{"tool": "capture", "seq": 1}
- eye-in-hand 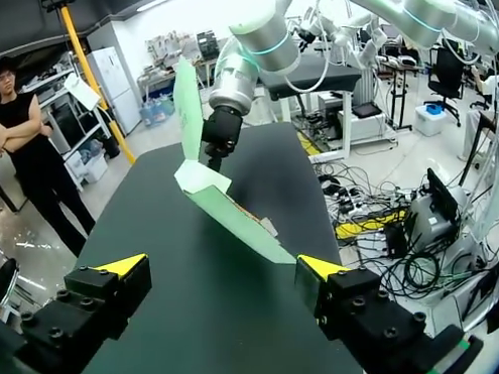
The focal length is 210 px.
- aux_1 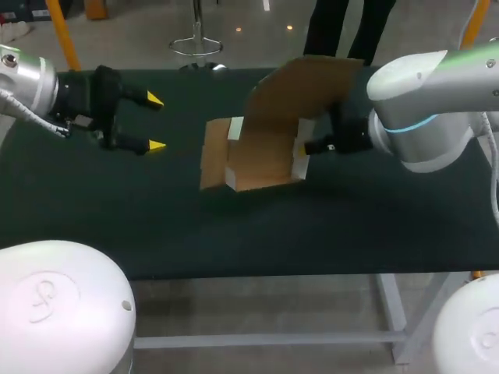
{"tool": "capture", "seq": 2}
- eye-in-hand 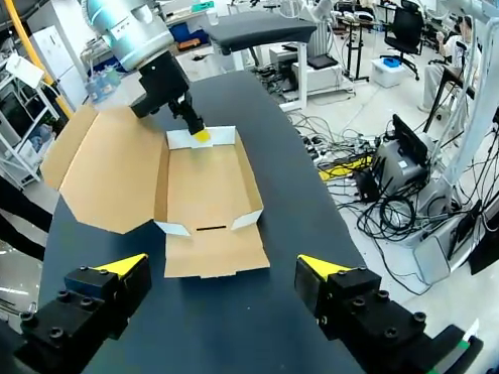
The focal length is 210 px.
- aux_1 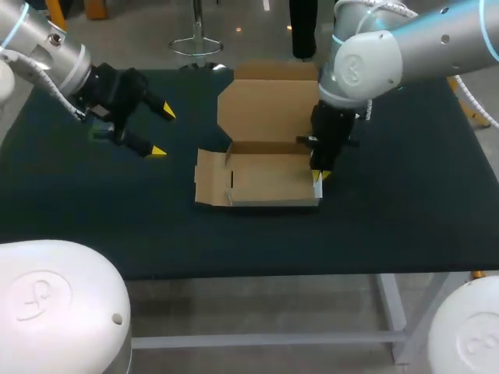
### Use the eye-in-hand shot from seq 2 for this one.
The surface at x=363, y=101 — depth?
1.75 m

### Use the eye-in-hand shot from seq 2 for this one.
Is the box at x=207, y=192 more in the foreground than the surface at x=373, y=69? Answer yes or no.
yes

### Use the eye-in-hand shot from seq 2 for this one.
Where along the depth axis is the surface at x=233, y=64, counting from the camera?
1.27 m

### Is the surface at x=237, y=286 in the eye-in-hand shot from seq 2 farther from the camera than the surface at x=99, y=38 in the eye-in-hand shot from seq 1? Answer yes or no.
no

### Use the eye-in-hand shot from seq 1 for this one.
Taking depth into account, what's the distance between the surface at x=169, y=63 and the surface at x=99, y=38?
1.89 m

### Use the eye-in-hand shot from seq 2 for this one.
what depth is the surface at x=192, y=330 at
0.25 m

